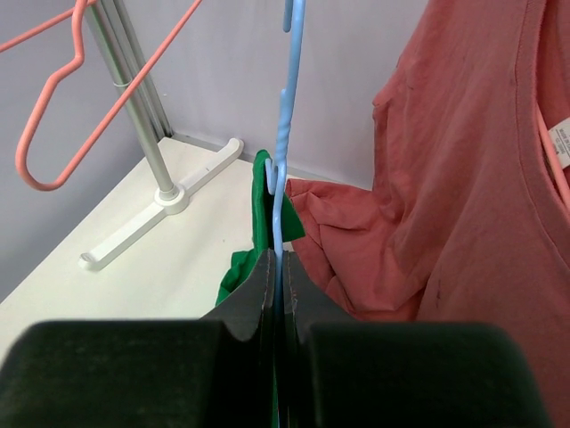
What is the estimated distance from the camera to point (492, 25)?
23.4cm

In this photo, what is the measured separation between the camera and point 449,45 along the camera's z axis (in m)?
0.316

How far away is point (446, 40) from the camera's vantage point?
319mm

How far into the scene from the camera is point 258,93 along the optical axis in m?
0.602

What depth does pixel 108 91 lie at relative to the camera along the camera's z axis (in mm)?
634

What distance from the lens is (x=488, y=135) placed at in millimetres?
238

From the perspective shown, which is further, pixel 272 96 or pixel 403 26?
pixel 272 96

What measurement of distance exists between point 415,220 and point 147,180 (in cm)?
52.5

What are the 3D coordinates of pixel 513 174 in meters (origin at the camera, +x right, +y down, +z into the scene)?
(0.136, -0.026, 0.206)

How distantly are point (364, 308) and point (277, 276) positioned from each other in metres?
0.386

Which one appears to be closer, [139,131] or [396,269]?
[396,269]

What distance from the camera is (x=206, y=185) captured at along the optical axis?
2.223 feet

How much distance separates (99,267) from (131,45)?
40.1cm

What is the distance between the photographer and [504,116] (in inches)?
8.51

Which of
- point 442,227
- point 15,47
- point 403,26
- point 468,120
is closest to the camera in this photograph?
point 468,120

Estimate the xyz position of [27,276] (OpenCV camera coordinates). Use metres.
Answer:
(-0.427, 0.098, 0.565)

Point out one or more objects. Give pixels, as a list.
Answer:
- blue hanger [287, 107]

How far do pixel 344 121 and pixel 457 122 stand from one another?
296mm
